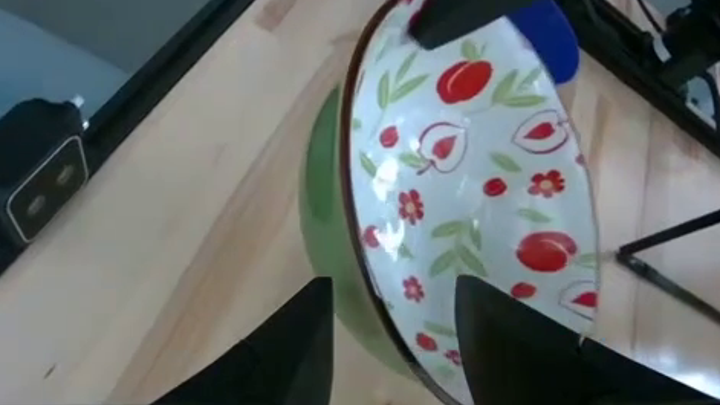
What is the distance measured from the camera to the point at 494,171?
7.16 inches

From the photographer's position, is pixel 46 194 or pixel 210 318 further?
pixel 210 318

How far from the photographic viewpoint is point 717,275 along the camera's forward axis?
0.46 metres

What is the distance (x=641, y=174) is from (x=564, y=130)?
35.3 cm

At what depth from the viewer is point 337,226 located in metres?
0.11

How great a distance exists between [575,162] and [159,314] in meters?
0.20

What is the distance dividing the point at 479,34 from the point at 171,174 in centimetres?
18.2

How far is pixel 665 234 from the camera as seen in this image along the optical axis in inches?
14.94

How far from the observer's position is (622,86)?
522 mm

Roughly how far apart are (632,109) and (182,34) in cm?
43.9

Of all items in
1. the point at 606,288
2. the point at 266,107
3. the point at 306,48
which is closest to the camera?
the point at 266,107

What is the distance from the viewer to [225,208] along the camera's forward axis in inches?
10.86

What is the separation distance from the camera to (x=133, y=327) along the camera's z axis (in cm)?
23.1

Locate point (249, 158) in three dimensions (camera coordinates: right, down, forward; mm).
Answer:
(-65, -26, 296)

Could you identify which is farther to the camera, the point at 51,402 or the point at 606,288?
the point at 606,288

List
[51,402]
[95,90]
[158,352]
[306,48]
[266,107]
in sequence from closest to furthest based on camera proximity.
[51,402] < [158,352] < [266,107] < [306,48] < [95,90]

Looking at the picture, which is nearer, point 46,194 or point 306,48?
point 46,194

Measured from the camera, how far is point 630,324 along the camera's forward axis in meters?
0.38

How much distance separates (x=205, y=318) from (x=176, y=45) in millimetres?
168

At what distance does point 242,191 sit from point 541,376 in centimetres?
23.8

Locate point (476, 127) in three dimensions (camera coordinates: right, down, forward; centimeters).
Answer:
(4.1, -2.6, 17.7)

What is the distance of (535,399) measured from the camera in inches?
2.74

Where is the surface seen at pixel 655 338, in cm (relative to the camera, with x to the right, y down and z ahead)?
(23.2, 10.7, 38.6)
